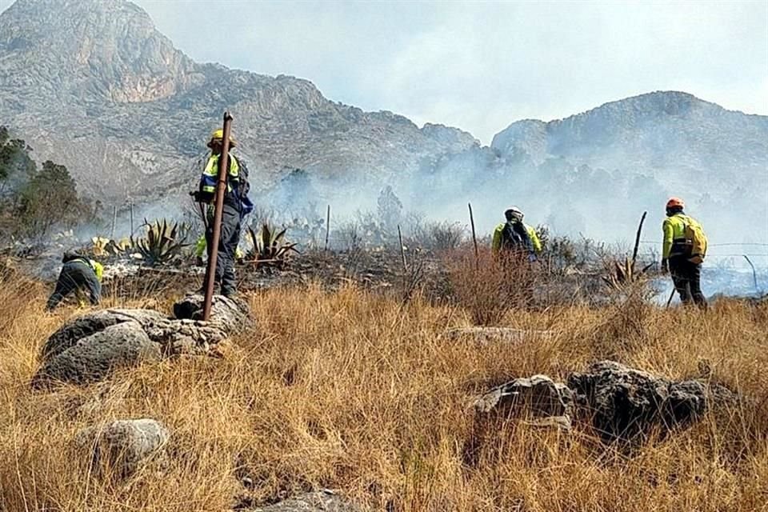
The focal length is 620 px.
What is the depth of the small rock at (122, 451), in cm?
254.3
